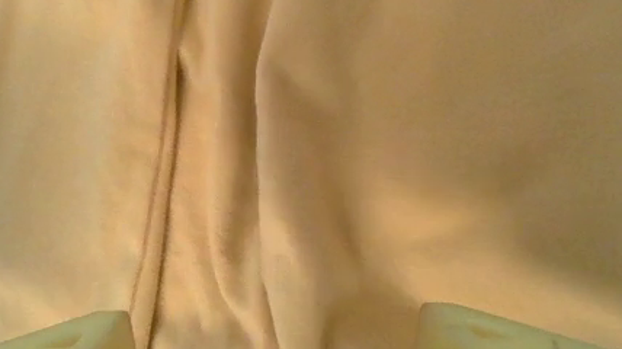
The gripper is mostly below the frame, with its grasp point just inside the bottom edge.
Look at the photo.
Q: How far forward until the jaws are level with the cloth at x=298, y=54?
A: About 8.0 centimetres
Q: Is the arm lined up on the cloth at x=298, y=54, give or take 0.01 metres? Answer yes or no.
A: No
